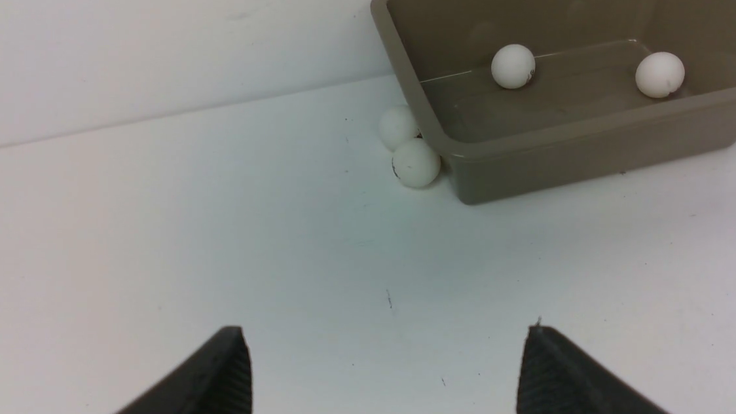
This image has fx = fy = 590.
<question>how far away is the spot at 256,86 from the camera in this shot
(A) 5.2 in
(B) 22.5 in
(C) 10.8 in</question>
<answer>(B) 22.5 in</answer>
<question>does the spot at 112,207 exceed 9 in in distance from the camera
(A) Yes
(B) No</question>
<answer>(A) Yes</answer>
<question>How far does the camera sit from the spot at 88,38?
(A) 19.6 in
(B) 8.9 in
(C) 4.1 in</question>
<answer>(A) 19.6 in</answer>
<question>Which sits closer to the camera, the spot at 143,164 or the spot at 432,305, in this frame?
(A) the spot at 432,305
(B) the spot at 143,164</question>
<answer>(A) the spot at 432,305</answer>
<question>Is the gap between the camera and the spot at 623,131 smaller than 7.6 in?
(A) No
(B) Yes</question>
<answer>(A) No</answer>
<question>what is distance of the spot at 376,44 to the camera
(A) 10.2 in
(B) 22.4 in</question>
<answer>(B) 22.4 in</answer>
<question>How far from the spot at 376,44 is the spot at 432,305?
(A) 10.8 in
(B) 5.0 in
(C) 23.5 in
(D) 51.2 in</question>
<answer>(A) 10.8 in</answer>
